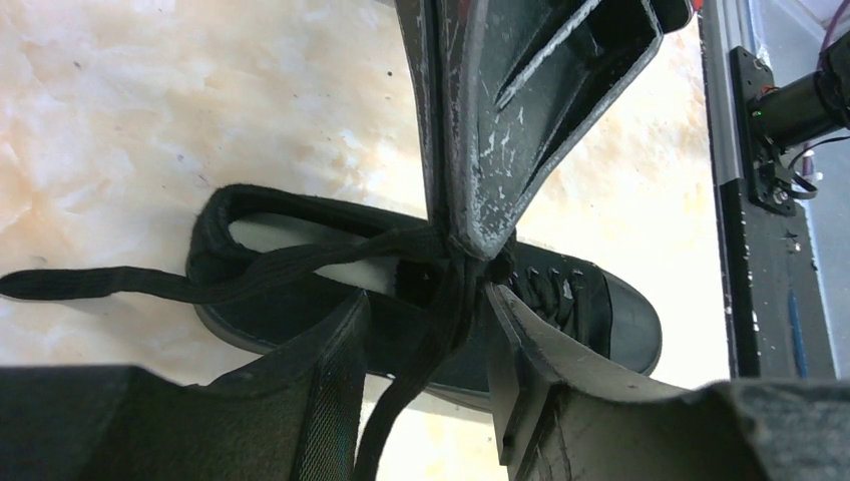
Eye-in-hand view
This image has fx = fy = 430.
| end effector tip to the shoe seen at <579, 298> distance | 11cm |
